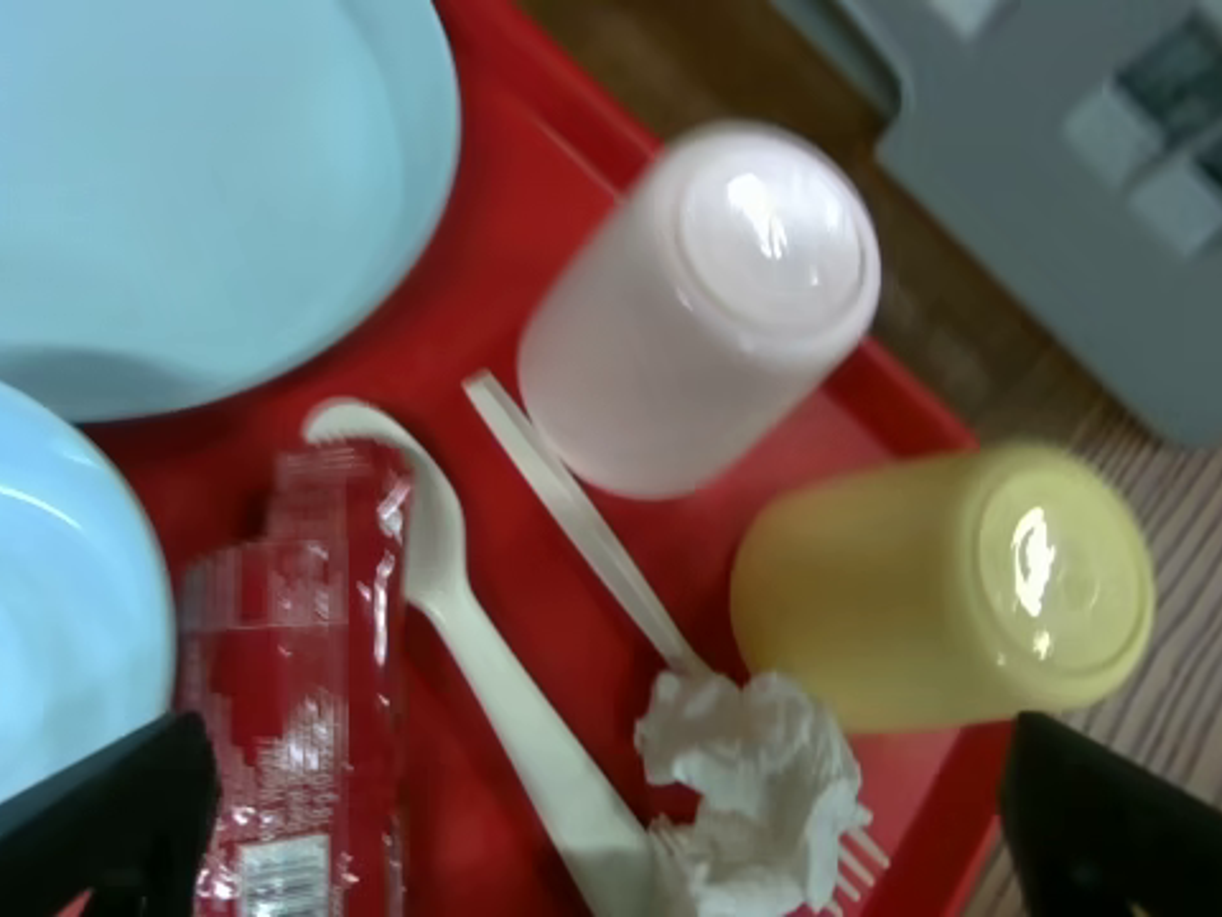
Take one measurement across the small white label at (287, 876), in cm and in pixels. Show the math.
True size ≈ 1.7 cm
Endpoints: (240, 876), (327, 876)
Apparent size = 327 − 240 = 87 px
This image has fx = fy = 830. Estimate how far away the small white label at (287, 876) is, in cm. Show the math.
Depth = focal length × true size / apparent size = 830 × 1.7 / 87 = 16.2 cm
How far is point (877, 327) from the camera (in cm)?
28.3
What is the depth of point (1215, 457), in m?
0.314
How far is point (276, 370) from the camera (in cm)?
20.3
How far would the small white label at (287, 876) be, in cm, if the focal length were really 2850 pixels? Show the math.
Depth = focal length × true size / apparent size = 2850 × 1.7 / 87 = 55.7 cm
